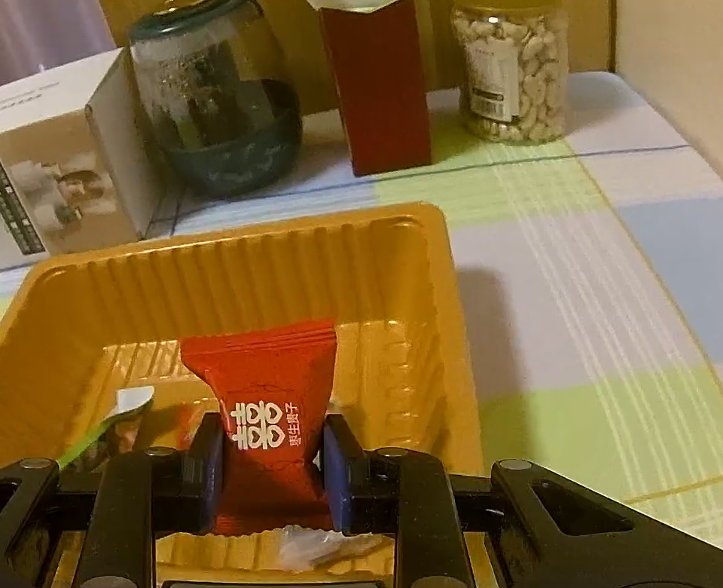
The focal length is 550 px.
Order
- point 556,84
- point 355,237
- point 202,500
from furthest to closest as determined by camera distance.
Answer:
point 556,84
point 355,237
point 202,500

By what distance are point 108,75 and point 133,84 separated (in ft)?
0.12

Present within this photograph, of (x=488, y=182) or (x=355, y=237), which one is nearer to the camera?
(x=355, y=237)

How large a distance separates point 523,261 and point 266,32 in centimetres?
25.5

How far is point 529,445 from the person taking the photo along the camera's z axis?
0.875 ft

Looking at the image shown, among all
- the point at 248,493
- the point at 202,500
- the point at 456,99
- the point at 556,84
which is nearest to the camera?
the point at 202,500

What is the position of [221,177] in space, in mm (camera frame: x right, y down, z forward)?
(-109, -92, 430)

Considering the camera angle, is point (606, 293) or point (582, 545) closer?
point (582, 545)

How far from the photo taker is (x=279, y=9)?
18.16 inches

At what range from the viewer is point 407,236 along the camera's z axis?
0.30m

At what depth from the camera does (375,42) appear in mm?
368

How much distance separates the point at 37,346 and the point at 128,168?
0.564 feet

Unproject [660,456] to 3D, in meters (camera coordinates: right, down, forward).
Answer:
(0.153, 0.079, 0.248)

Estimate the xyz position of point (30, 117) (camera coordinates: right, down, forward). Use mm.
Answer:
(-246, -136, 360)

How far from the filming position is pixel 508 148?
17.79 inches

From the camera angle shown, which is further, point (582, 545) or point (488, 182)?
point (488, 182)

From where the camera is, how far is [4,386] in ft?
0.91

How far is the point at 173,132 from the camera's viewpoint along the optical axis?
0.40 meters

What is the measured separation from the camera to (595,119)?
468 mm

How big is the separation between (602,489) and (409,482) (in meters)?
0.20

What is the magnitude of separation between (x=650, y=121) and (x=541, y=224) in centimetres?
19.5

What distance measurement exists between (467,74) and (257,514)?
0.40 metres

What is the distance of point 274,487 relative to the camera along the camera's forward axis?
0.410 feet
